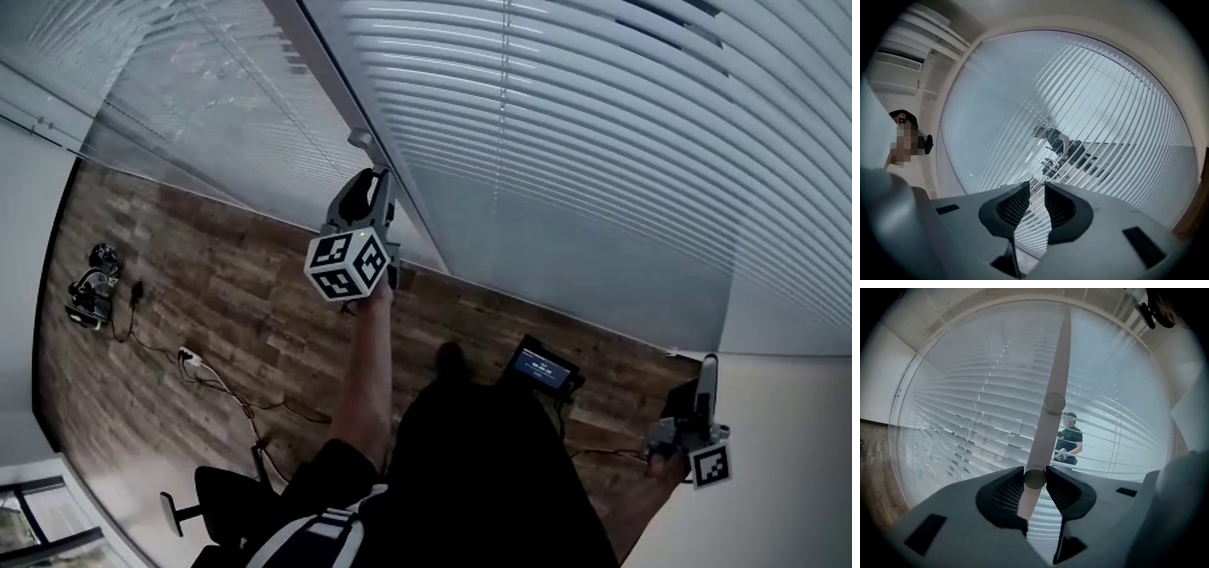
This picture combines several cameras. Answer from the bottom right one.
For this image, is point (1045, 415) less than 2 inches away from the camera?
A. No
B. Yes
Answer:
A
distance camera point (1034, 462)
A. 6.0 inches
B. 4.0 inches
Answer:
B
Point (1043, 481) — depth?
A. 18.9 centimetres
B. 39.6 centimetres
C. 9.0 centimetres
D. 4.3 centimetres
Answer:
C
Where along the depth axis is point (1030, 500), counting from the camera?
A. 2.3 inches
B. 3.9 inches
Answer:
B
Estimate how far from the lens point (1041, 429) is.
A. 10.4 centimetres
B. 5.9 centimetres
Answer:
A
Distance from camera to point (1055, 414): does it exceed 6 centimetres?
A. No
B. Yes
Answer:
B
